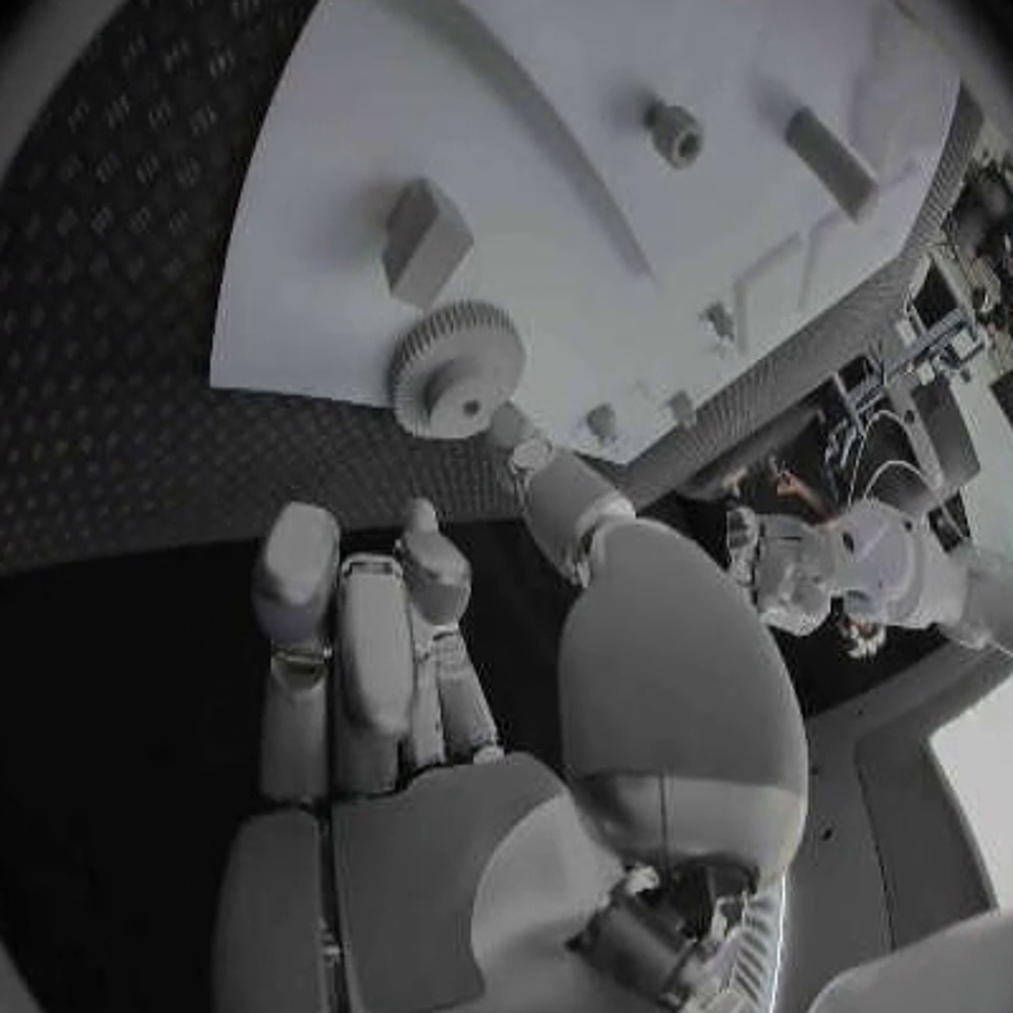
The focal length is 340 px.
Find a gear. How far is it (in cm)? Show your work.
Location: (444, 368)
Edges: (401, 426), (510, 317)
Size in the image = sqrt((510 - 401)**2 + (426 - 317)**2) = 154 px
Actual size ~ 6.0 cm
Depth = focal length * actual size / size in the image = 340 * 6.0 / 154 = 13.2 cm
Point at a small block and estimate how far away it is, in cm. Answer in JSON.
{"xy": [424, 236], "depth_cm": 6.6}
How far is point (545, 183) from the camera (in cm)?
8.5
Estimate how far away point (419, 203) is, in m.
0.068
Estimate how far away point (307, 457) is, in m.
0.154
